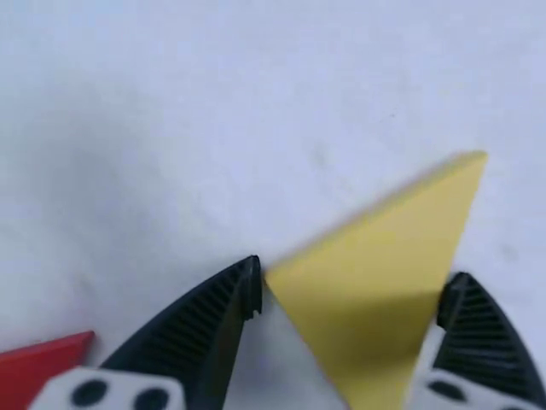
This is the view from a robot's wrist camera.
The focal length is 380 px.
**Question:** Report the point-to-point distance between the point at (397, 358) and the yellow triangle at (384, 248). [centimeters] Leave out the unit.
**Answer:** 4.1

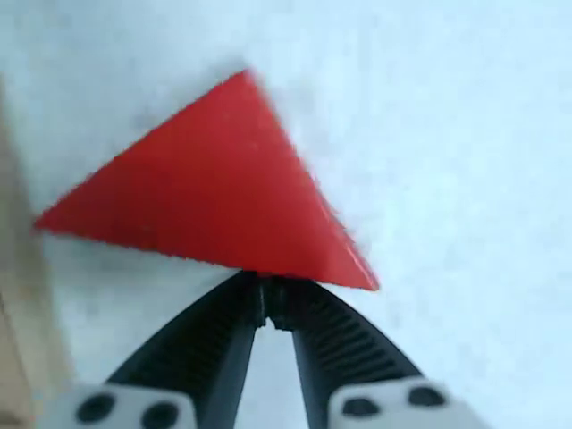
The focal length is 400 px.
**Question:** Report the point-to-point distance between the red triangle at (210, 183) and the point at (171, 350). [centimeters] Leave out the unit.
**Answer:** 4.6

